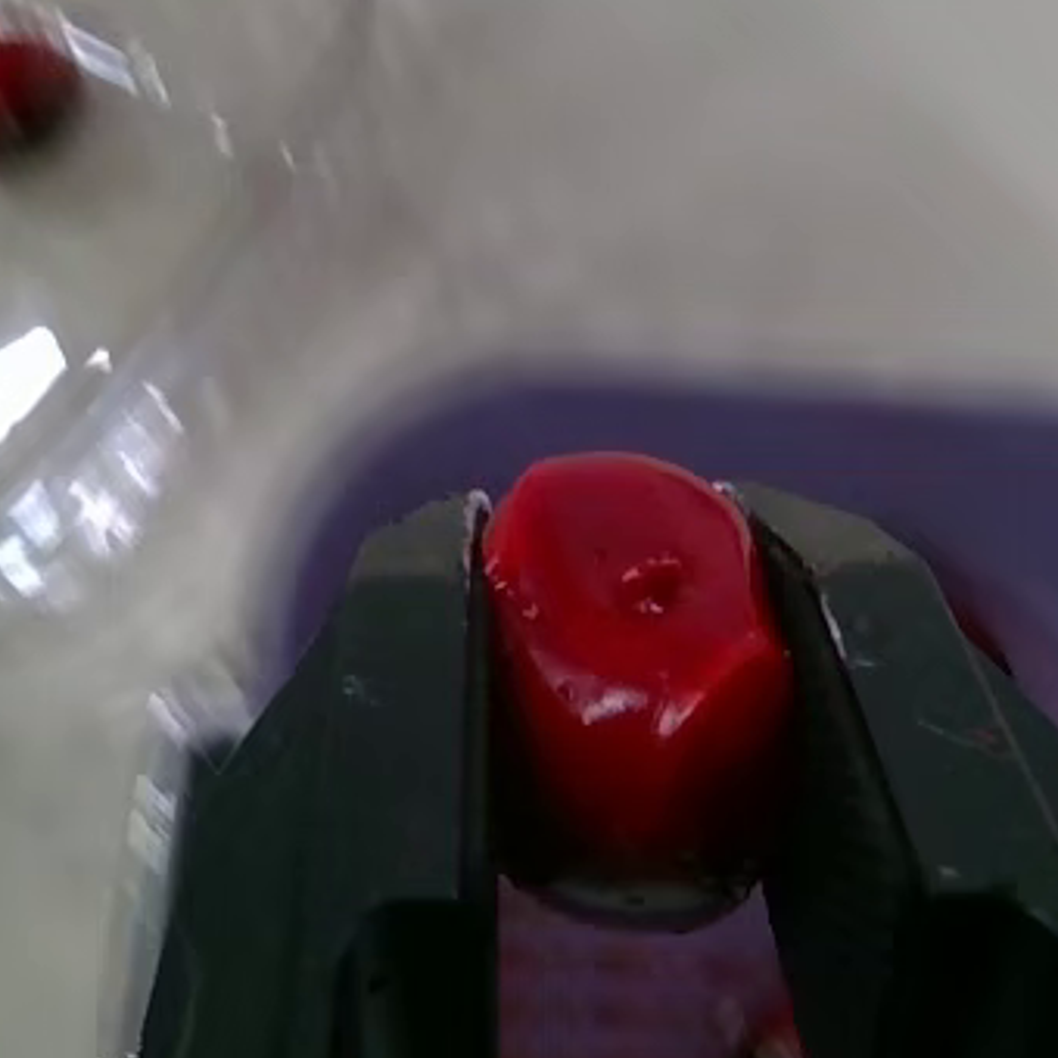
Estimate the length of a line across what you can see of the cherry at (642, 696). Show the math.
True size ≈ 3.1 cm
Edge pixels: (630, 456), (654, 926)
Size in the image = √((654 − 630)² + (926 − 456)²) = 471 px
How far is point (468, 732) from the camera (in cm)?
6.4
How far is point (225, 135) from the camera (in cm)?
26.9
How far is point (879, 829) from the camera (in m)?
0.060
